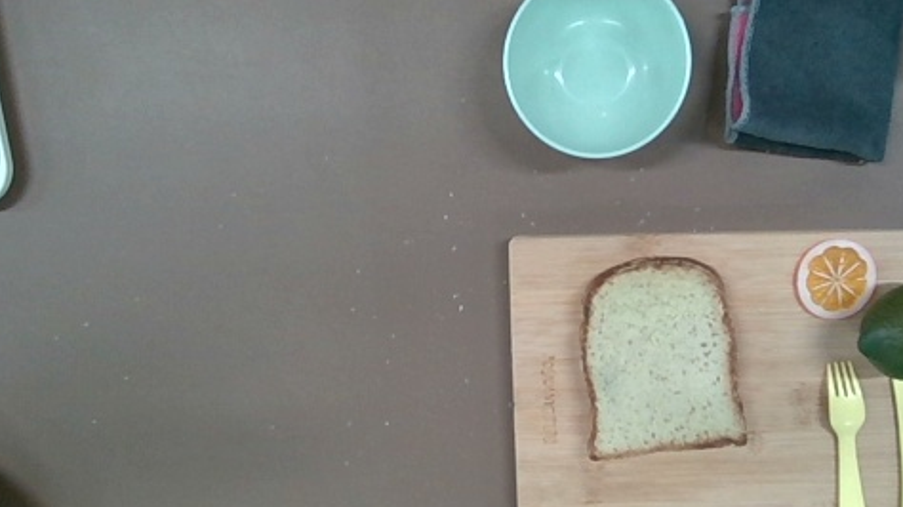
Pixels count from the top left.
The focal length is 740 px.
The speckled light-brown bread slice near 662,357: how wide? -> The estimated width of the speckled light-brown bread slice near 662,357 is 10.8cm.
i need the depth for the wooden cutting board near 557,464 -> The wooden cutting board near 557,464 sits 55.8cm from the camera.
